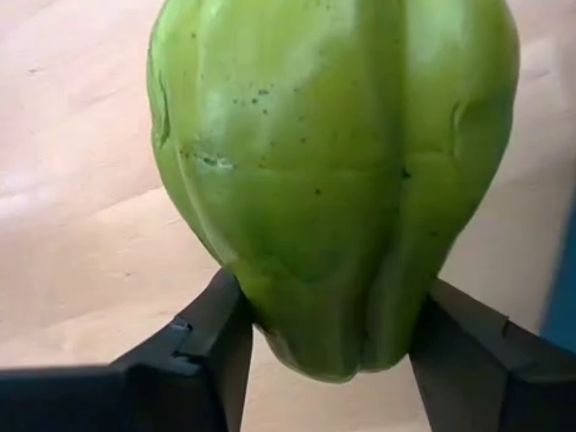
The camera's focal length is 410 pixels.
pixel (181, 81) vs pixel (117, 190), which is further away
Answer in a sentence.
I think pixel (117, 190).
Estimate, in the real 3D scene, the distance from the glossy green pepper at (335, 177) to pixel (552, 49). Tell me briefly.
Somewhere around 13.3 cm.
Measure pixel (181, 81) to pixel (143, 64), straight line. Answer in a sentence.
It comes to 13.5 cm.
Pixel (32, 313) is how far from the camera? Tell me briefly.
Roughly 24.2 cm.
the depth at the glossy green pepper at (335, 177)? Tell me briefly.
Roughly 6.2 cm.
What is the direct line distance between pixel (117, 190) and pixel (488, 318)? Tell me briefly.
Just about 18.2 cm.
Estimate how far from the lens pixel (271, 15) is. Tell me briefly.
5.7 cm from the camera.
